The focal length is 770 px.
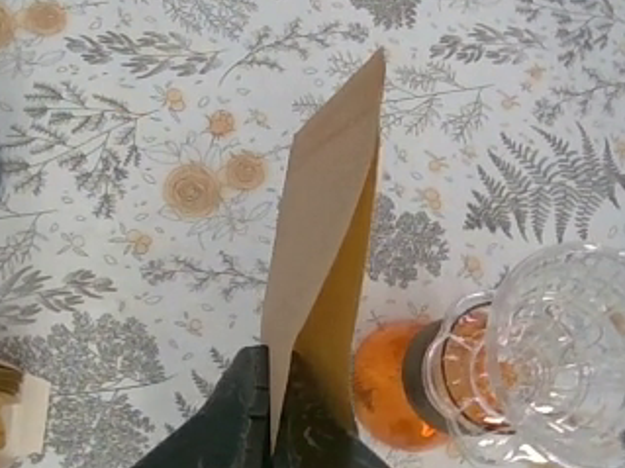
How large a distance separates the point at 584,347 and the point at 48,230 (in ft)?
1.093

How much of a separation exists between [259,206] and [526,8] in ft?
0.975

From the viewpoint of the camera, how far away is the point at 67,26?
1.752 ft

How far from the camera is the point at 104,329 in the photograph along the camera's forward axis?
48.7 centimetres

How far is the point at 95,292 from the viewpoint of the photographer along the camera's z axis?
0.491 meters

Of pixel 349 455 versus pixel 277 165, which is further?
pixel 277 165

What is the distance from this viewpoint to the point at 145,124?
53.1 centimetres

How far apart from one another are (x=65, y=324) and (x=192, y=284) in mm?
86

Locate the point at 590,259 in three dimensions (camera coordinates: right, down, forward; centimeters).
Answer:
(12.8, 1.2, 35.6)

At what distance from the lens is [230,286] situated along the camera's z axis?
518mm

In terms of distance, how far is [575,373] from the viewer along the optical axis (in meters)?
0.394

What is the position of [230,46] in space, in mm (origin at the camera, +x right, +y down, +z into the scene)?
(-61, -138, 566)

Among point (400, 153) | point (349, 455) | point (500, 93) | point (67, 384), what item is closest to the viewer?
point (349, 455)

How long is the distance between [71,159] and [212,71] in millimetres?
122

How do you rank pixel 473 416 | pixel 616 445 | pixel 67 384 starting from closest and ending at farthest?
pixel 616 445 < pixel 473 416 < pixel 67 384

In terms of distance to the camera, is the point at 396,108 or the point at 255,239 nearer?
the point at 255,239

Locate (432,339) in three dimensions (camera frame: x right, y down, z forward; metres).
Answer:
(0.065, 0.058, 0.419)

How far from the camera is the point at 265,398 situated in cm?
10.9

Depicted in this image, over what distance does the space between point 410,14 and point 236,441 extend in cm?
57.0

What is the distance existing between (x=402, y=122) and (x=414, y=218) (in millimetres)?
76

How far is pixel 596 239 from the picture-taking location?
61.1 centimetres

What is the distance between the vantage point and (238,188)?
1.766ft

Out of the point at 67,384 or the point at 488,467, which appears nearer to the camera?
the point at 67,384
